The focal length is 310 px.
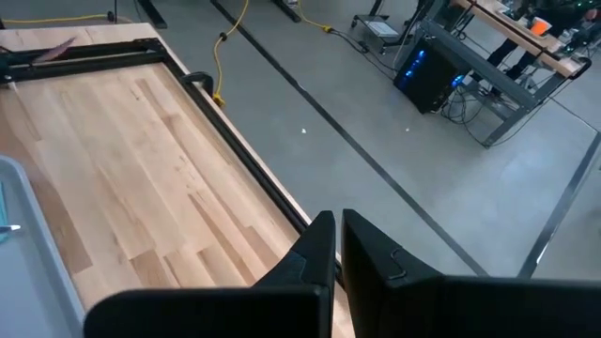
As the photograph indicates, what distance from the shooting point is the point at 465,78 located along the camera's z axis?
8.979 feet

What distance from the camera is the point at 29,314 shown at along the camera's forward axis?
0.404m

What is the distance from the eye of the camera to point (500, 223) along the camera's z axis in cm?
214.8

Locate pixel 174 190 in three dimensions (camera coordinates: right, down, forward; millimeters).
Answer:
(-254, 38, 587)

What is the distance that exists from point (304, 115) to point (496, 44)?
2.886 m

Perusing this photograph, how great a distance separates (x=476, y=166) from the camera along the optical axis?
250.1 cm

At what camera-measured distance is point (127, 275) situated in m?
0.472

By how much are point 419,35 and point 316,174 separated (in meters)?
1.766

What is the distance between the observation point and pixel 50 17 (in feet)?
6.667

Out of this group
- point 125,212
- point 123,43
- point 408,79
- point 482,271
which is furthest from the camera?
point 408,79

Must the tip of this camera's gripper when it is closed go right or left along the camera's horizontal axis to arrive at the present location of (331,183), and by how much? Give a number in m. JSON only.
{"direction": "right", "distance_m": 0.148}

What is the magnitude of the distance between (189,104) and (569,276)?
2.572m

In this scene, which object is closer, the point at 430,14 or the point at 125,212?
the point at 125,212

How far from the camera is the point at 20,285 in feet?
1.374

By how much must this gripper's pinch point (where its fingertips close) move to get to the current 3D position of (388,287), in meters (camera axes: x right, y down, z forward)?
(0.005, 0.004, -0.051)

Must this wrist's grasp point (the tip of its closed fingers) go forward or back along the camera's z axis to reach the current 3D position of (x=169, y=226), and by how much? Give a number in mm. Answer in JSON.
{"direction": "forward", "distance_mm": 430}

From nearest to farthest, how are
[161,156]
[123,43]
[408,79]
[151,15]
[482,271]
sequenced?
[161,156] → [123,43] → [482,271] → [151,15] → [408,79]

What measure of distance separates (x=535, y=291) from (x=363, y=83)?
2903mm

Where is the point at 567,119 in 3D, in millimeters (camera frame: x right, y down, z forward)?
(3155, -609, 3657)

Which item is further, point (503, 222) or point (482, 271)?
point (503, 222)

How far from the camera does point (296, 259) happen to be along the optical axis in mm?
68

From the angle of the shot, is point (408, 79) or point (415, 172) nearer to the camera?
point (415, 172)

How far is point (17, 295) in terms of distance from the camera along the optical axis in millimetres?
412

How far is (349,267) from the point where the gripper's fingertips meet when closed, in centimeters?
2.7

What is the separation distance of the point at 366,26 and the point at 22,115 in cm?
330.5

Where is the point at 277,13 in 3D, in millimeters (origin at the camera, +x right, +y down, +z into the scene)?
(-295, -1604, 3120)

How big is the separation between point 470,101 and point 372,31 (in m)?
1.265
